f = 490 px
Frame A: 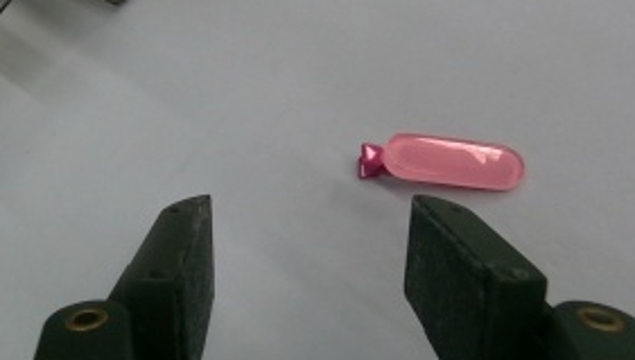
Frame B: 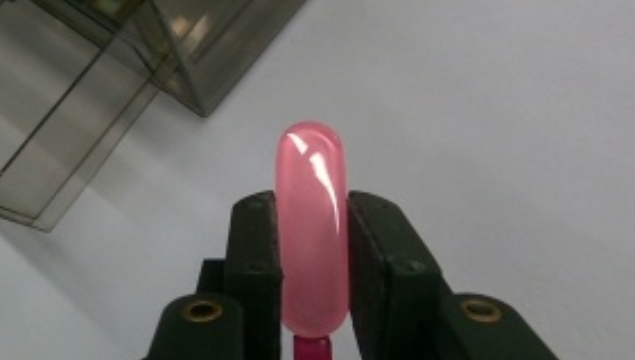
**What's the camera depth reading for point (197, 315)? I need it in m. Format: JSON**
{"estimate_m": 0.07}

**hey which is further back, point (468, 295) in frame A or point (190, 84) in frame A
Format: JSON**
{"estimate": "point (190, 84) in frame A"}

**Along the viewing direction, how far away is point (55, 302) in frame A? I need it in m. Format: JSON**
{"estimate_m": 0.15}

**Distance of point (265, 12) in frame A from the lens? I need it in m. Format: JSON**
{"estimate_m": 0.20}

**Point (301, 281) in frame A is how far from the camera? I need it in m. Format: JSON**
{"estimate_m": 0.15}

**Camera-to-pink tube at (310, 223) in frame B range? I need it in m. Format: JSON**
{"estimate_m": 0.09}

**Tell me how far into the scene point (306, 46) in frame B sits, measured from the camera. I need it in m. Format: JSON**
{"estimate_m": 0.21}

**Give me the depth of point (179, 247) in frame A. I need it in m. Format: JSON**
{"estimate_m": 0.08}

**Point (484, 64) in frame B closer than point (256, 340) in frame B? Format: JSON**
{"estimate": false}

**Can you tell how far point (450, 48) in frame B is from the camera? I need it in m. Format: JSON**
{"estimate_m": 0.21}

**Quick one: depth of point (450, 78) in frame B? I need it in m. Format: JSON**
{"estimate_m": 0.21}

